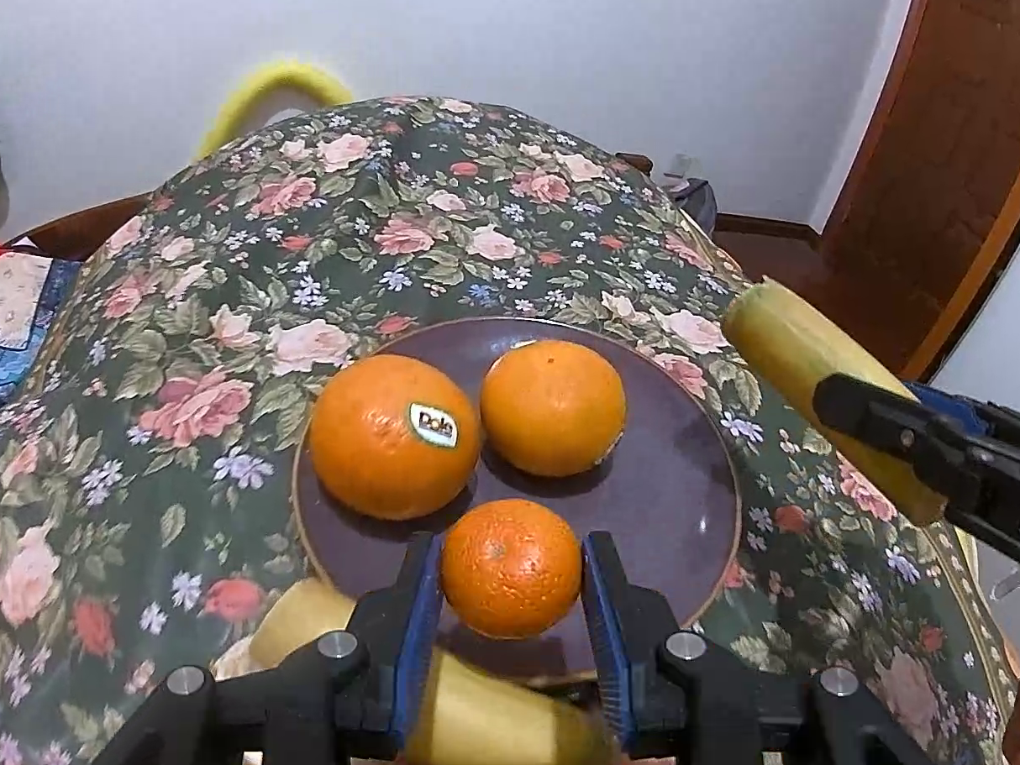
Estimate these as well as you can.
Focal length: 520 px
Question: If the camera pans left, does the dark purple plate near (665,495) leave the frame later or earlier than whatever is at the centre right now? Return JSON.
Answer: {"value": "earlier"}

Question: Pulling the dark purple plate near (665,495) toward the side edge of the photo it's closest to: left or right? Return JSON.
Answer: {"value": "right"}

Question: Ranking the objects by how close they appear to the image's bottom edge, closest first, does the tangerine near (394,434) rank above the yellow banana-like fruit near (520,745)? Return JSON.
Answer: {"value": "no"}

